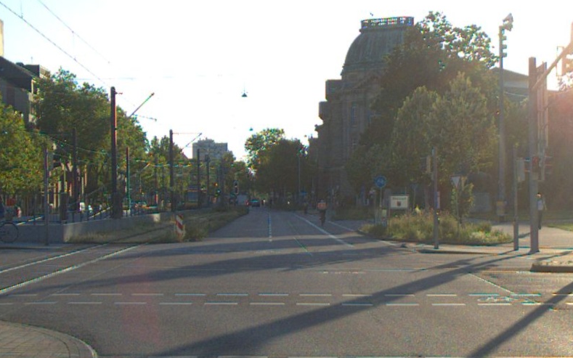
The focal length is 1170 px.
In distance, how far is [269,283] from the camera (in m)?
22.5

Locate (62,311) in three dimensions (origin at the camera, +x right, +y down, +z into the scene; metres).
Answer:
(-3.17, 1.81, 16.72)

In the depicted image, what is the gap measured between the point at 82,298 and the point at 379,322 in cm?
611

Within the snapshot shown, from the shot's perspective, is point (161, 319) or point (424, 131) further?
point (424, 131)

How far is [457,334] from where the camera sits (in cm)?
1396

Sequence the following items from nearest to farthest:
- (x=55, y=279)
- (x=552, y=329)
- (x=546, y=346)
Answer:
(x=546, y=346), (x=552, y=329), (x=55, y=279)

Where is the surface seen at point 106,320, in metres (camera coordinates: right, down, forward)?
(-2.37, 1.78, 15.45)

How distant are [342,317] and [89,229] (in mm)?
36037

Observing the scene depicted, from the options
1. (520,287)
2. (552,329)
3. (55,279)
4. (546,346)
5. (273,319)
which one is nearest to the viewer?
(546,346)

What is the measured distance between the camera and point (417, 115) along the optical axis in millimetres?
69252

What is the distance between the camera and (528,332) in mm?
14148

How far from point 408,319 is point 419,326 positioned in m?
0.99

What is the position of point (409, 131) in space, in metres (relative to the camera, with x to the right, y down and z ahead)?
(7.29, -2.68, 69.16)

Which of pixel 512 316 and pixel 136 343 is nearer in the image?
pixel 136 343

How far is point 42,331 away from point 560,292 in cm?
981

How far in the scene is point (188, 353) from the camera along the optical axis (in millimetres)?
12114

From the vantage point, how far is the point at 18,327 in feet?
48.0

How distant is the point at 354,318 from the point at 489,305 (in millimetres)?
2901

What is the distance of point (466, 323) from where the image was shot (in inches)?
598

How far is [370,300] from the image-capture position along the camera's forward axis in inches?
737

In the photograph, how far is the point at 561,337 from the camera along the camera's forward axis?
1346 cm

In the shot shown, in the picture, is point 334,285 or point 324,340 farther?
point 334,285

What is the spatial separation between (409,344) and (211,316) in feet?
13.1
